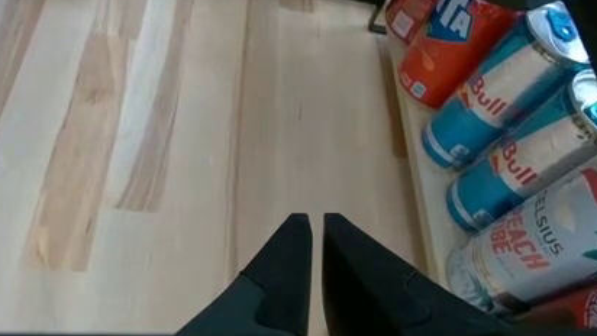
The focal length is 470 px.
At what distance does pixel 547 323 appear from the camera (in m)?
0.25

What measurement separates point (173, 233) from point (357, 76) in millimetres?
243

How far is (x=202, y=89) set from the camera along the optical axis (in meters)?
0.41

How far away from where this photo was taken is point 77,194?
338 mm

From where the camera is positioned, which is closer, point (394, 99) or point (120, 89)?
point (120, 89)

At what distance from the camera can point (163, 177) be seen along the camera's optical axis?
1.191 ft

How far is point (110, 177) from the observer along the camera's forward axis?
35.1 cm

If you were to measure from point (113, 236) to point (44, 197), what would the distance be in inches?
2.29

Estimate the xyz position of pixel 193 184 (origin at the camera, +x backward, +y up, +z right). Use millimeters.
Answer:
(-367, -13, -83)

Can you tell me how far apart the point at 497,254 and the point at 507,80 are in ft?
0.36

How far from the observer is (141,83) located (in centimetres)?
40.1

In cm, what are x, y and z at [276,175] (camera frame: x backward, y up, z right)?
(-39.1, -0.6, -1.9)

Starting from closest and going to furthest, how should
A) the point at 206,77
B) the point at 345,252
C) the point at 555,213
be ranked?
the point at 345,252, the point at 555,213, the point at 206,77

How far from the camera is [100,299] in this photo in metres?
0.31

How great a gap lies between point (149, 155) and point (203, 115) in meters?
0.06

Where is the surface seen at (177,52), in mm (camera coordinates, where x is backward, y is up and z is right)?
(-427, 107, -112)

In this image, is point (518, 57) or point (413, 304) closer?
point (413, 304)

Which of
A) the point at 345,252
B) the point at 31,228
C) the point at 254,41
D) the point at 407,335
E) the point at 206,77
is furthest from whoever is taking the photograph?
the point at 254,41

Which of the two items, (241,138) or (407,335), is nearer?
(407,335)

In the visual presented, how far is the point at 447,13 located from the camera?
0.34 meters

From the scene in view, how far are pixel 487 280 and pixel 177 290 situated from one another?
0.20 meters

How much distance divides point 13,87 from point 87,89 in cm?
5.6

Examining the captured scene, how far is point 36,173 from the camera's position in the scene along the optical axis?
0.34 m
